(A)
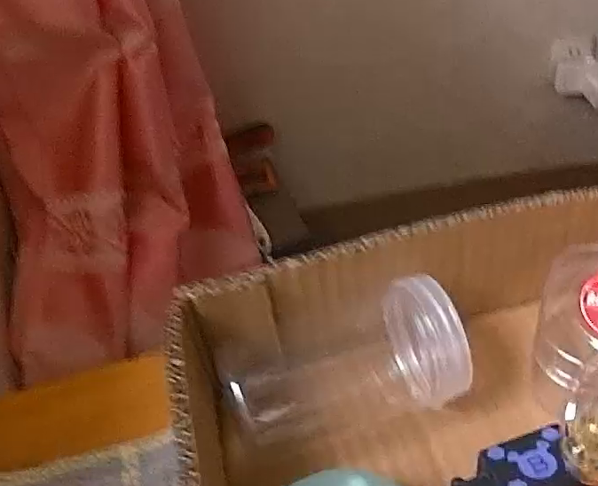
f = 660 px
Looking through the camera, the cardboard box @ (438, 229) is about 10.6 inches away.
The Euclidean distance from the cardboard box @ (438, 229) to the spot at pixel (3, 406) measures 9.3 inches.
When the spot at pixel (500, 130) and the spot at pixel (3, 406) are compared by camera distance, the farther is the spot at pixel (500, 130).
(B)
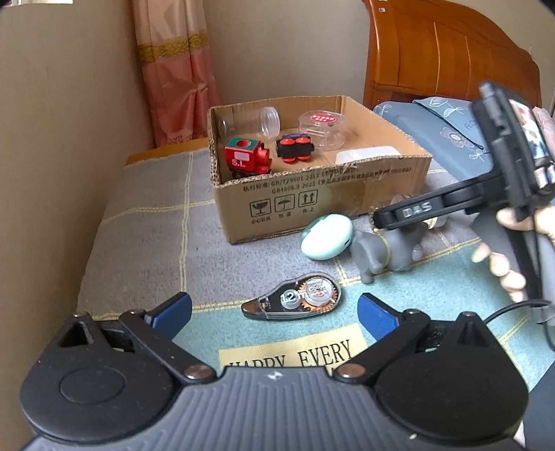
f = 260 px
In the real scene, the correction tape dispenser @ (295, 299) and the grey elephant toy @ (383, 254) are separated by 3.5 inches, point to point.
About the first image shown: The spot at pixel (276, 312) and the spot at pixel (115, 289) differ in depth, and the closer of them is the spot at pixel (276, 312).
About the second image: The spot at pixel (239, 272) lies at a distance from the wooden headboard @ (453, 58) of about 56.6 inches.
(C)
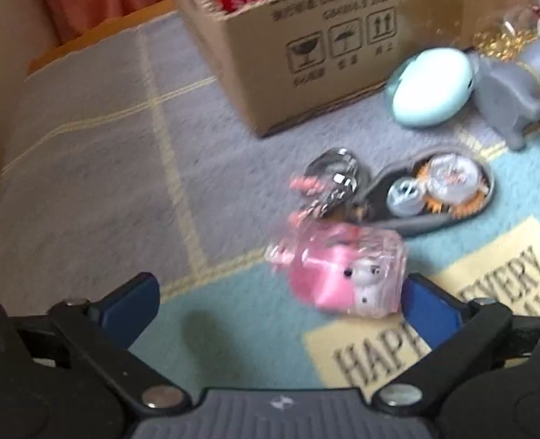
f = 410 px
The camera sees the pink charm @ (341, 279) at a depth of 5.4 inches.
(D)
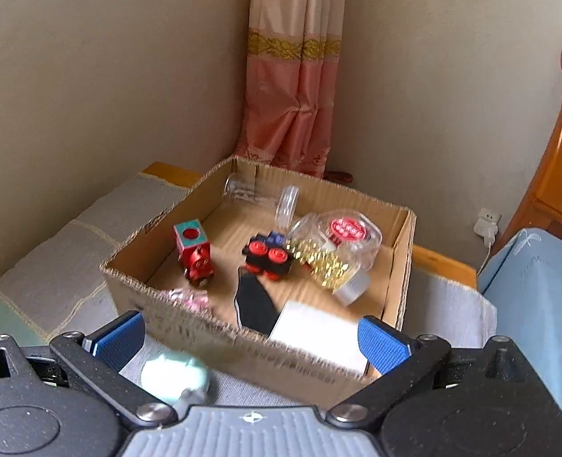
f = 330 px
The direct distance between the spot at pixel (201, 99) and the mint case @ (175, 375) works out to 25.5 inches.
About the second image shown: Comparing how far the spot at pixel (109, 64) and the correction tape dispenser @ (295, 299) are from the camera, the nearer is the correction tape dispenser @ (295, 299).
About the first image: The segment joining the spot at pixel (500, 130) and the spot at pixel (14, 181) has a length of 32.1 inches.
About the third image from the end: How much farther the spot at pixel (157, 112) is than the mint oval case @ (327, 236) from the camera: 20.0 inches.
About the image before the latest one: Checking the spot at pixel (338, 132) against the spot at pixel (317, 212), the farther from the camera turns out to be the spot at pixel (338, 132).
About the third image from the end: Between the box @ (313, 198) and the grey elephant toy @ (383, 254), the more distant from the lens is the box.
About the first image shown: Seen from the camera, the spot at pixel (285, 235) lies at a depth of 38.7 inches.
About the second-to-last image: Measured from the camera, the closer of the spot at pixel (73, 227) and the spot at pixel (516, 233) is the spot at pixel (516, 233).
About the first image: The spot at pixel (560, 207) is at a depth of 10.8 inches.
